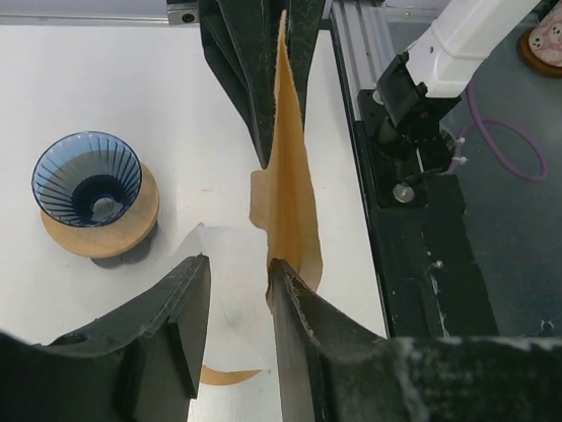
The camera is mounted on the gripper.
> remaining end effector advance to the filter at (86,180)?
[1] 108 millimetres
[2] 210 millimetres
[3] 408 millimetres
[2]
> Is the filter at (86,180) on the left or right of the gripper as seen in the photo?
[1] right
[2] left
[2]
